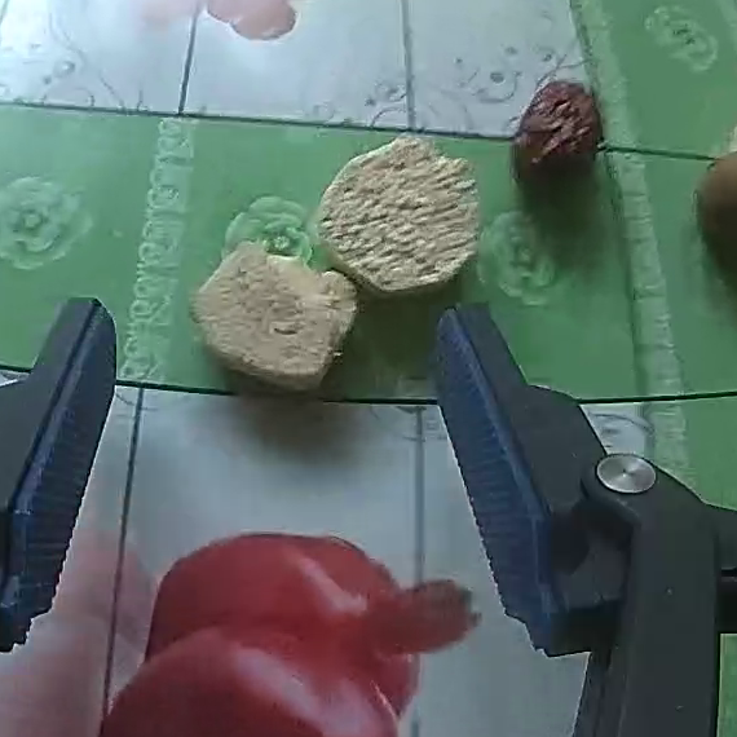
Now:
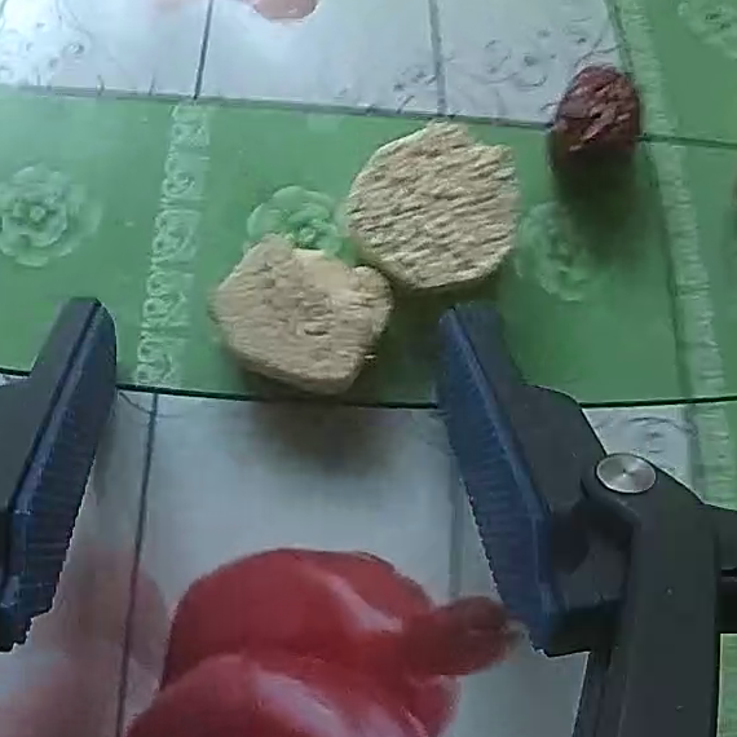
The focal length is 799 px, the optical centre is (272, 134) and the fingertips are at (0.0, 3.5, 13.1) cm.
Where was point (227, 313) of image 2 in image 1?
[206, 314]
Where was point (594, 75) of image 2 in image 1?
[556, 90]
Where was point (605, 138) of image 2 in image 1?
[565, 151]
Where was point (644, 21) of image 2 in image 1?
[611, 37]
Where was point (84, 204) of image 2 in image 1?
[76, 213]
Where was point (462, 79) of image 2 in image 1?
[432, 95]
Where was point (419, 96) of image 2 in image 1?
[390, 111]
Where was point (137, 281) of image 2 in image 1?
[125, 285]
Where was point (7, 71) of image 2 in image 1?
[2, 88]
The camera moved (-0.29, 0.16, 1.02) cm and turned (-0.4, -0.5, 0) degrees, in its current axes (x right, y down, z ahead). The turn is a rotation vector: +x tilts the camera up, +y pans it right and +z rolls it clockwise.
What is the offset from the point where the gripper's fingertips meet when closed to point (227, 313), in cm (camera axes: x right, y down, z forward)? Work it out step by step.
Same point in image 1: (206, 314)
Lens distortion: too large to triangulate
Depth ≈ 12.0 cm
Right of the camera = (x − centre x) × depth ÷ focal length = (227 − 272) × 12.0 ÷ 799 = -0.7 cm
Down from the camera = (y − centre y) × depth ÷ focal length = (313 − 134) × 12.0 ÷ 799 = 2.7 cm
From the fingertips = (right, down, depth) − fingertips = (-0.7, 2.7, 12.0) − (0.0, 3.5, 13.1) = (-0.7, -0.8, -1.1) cm
Would the fingertips close on that exact spot? yes
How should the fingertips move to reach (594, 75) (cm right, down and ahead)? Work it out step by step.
Same point in image 1: (556, 90)
Lens distortion: too large to triangulate
Depth ≈ 14.9 cm
Right of the camera ≈ 6.4 cm
Down from the camera ≈ -1.2 cm
From the fingertips = (right, down, depth) − fingertips = (6.4, -1.2, 14.9) − (0.0, 3.5, 13.1) = (6.4, -4.7, 1.8) cm
Would the fingertips close on that exact spot? no
